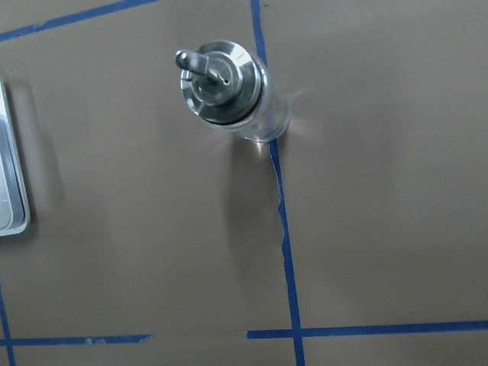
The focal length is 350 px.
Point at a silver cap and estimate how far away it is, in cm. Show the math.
Position in the image: (221, 76)
Edge pixels: (183, 92), (259, 73)
Size in the image = √((259 - 183)² + (92 - 73)²) = 78 px
Actual size ≈ 5.5 cm
Distance = focal length · actual size / size in the image = 350 · 5.5 / 78 = 24.7 cm
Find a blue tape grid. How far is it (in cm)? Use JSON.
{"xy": [11, 342], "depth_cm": 47.2}
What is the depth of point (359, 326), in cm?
38.5
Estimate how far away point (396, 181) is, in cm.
36.9
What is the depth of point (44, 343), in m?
0.462
